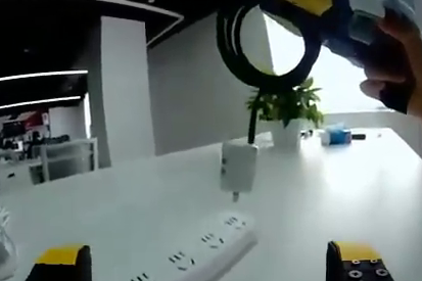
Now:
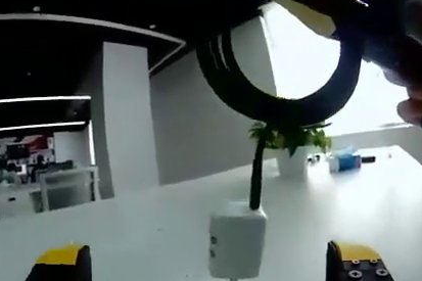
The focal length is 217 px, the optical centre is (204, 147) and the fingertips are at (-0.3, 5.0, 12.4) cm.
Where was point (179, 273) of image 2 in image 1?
[180, 226]
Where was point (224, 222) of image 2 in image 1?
[230, 147]
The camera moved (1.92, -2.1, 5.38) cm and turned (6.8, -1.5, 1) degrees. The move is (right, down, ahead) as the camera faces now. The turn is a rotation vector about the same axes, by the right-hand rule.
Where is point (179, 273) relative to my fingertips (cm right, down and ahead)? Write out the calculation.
Same point in image 1: (180, 226)
Lens distortion: too large to triangulate
Estimated depth ≈ 27.0 cm
Right of the camera ≈ -3.5 cm
Down from the camera ≈ 18.0 cm
Offset = (right, down, depth) - fingertips = (-3.5, 18.0, 27.0) - (-0.3, 5.0, 12.4) = (-3.2, 13.0, 14.6) cm
If I closed now, would that point be between the fingertips? no
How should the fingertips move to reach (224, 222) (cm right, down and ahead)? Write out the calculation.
Same point in image 1: (230, 147)
Lens distortion: small
Without the rotation = (230, 147) rotated by (-6.8, 1.5, -1) degrees = (236, 172)
Parallax in y = 172 - 222 = -50 px
Pixels from centre = 172 - 147 = 25 px
Depth = (focal length · move down - pixels from centre · move ahead) / parallax = (217 · (-2.1) - 25 · 5.38) / (-50) = (-455.7 - 134.5) / (-50) = -590.2 / (-50) = 11.8 cm
Right of the camera ≈ 1.2 cm
Down from the camera ≈ 4.3 cm
Offset = (right, down, depth) - fingertips = (1.2, 4.3, 11.8) - (-0.3, 5.0, 12.4) = (1.5, -0.7, -0.6) cm
If I closed now, would that point be between the fingertips? yes
